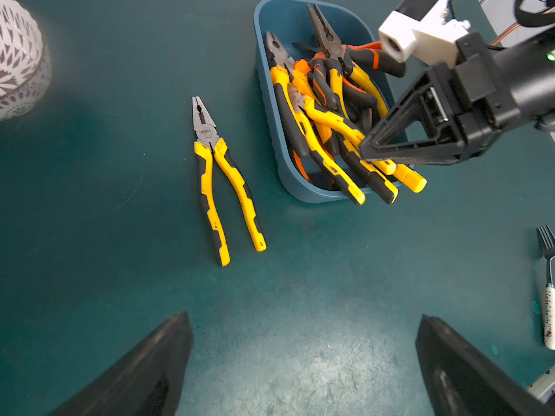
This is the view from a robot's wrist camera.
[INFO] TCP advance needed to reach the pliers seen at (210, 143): 0.193m
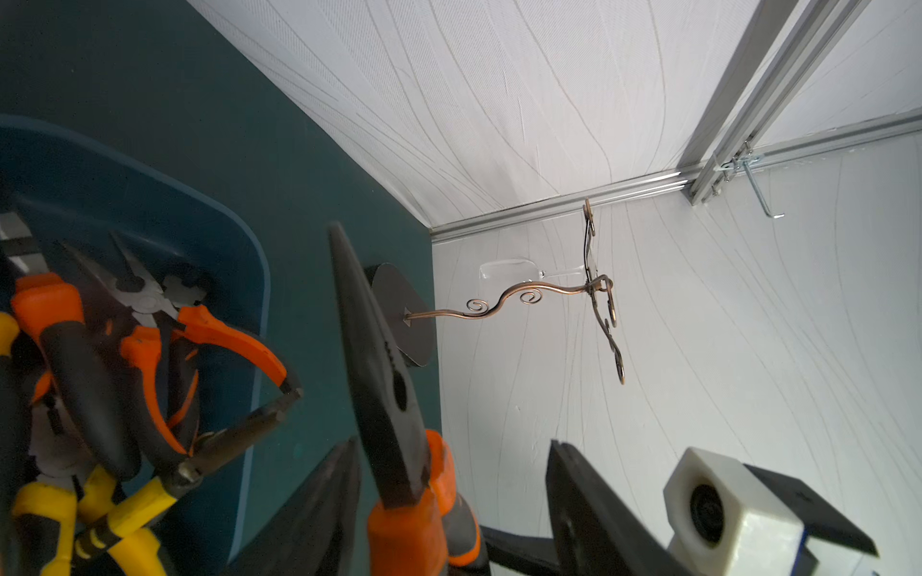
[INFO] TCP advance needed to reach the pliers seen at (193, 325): 0.109m
